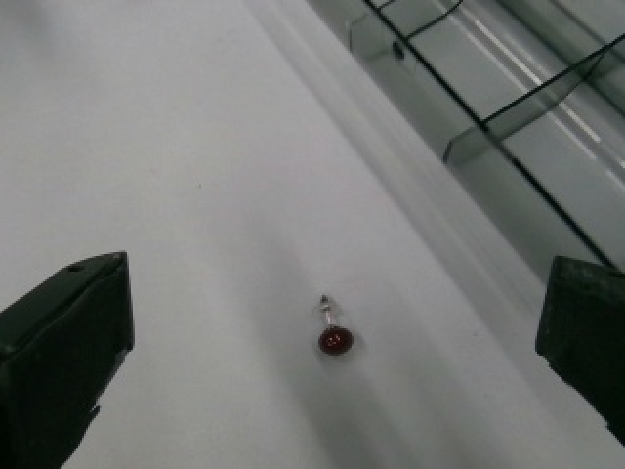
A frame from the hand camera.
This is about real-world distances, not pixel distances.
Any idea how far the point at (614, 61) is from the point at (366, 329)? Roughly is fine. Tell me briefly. ~5 inches
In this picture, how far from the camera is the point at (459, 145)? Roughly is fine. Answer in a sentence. The depth is 6 inches.
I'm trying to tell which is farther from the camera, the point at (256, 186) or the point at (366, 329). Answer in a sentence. The point at (256, 186) lies farther out.
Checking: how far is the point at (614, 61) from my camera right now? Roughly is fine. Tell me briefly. 6 inches from the camera.
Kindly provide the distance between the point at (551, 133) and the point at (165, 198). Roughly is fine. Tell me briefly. About 6 inches, straight-line.
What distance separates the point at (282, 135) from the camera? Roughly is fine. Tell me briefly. About 7 inches.
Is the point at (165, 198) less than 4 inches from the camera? no
